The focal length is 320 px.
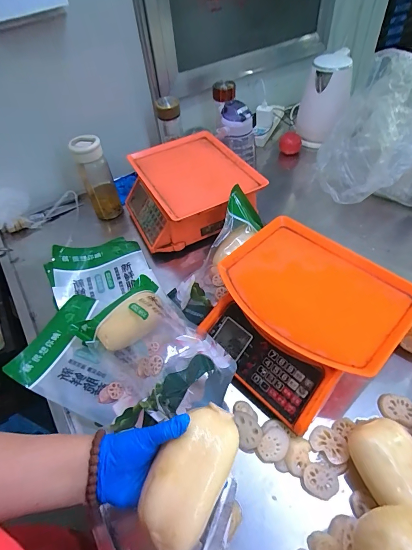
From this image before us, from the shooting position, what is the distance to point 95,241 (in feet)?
2.77

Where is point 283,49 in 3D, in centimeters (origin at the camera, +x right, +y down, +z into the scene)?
(24.9, -72.5, 102.5)

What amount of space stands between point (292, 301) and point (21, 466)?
1.384 feet

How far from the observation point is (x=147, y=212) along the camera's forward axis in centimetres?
77.5

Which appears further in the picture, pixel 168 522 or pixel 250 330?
pixel 250 330

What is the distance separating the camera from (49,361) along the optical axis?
58.4cm

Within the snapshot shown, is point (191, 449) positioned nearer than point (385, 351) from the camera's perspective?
Yes

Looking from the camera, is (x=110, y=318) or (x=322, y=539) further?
(x=110, y=318)

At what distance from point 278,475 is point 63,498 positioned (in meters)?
0.29

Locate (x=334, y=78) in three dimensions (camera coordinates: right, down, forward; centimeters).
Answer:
(35.6, -54.3, 88.2)

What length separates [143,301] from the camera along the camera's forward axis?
56.4 cm

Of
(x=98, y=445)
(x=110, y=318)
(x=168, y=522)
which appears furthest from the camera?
(x=110, y=318)

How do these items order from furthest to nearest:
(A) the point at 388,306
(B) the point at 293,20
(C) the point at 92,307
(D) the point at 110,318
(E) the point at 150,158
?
(B) the point at 293,20
(E) the point at 150,158
(C) the point at 92,307
(D) the point at 110,318
(A) the point at 388,306

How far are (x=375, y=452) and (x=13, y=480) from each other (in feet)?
1.40

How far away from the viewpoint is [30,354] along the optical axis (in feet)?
1.91

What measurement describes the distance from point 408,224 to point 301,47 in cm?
68.7

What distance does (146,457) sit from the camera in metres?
0.35

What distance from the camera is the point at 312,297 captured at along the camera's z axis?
1.740 ft

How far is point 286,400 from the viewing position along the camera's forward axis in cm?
48.8

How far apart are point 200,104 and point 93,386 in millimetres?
876

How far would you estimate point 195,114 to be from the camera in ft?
3.36

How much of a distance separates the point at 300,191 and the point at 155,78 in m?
0.57

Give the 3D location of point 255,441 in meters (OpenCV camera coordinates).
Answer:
(0.073, 0.247, 0.472)
